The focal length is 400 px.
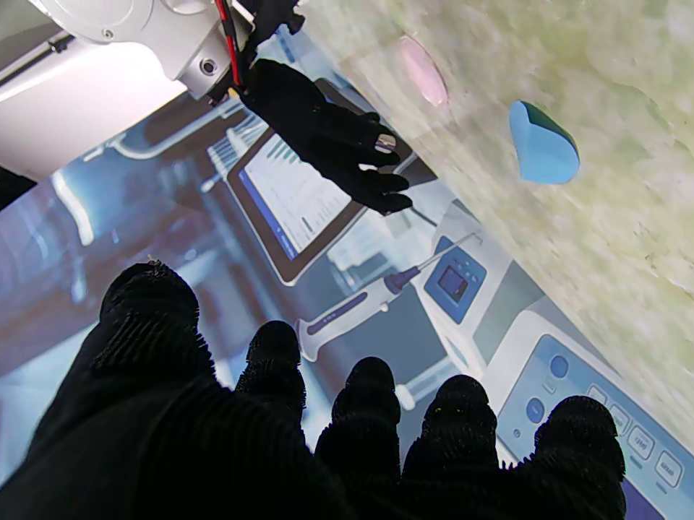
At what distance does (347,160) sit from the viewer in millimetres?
371

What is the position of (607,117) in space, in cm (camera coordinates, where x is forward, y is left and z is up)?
(23.2, -15.6, 8.5)

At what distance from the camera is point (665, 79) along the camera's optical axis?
18.4 cm

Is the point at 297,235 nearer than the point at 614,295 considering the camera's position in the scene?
No

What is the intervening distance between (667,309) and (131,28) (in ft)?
1.480

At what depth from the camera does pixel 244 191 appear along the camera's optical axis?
89.6 centimetres

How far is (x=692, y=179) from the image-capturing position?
8.13 inches

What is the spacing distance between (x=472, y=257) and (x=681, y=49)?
50.5cm

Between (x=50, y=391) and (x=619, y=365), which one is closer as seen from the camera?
(x=619, y=365)

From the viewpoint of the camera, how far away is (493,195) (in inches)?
19.38

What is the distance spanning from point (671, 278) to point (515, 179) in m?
0.170

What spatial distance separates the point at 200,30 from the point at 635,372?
0.558 metres

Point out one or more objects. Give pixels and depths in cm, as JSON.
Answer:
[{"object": "dish", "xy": [423, 70], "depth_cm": 43.0}, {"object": "paper", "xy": [542, 145], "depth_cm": 30.4}]

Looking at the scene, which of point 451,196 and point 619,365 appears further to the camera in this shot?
point 451,196

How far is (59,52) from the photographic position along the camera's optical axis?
34.57 inches

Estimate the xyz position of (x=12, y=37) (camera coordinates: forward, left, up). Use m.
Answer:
(0.899, 0.770, 0.512)

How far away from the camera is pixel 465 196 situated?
1.981ft

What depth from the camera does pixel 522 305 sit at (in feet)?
1.989
